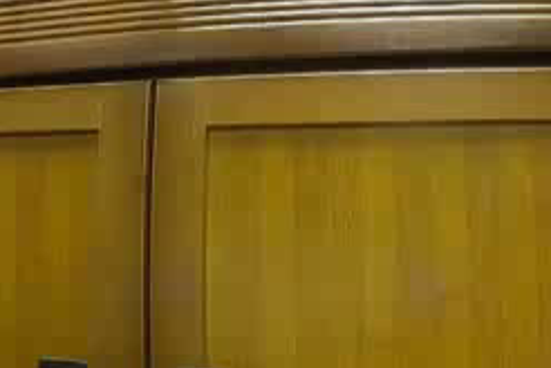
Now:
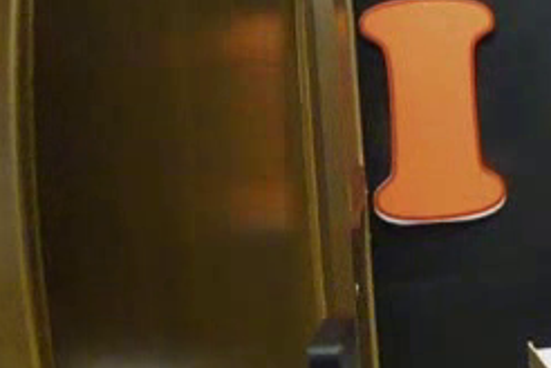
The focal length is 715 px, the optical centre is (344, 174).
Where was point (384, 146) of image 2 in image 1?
hidden
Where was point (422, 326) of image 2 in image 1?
out of view
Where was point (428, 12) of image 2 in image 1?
out of view
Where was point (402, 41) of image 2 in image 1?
hidden
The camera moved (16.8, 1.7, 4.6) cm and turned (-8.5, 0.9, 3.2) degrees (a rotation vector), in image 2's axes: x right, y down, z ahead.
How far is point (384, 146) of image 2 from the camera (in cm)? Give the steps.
Same point in image 1: hidden, so can't triangulate
Depth by eye ≈ 88.6 cm
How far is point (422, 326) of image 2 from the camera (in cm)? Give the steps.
Same point in image 1: out of view, so can't triangulate
Depth by eye ≈ 88.1 cm
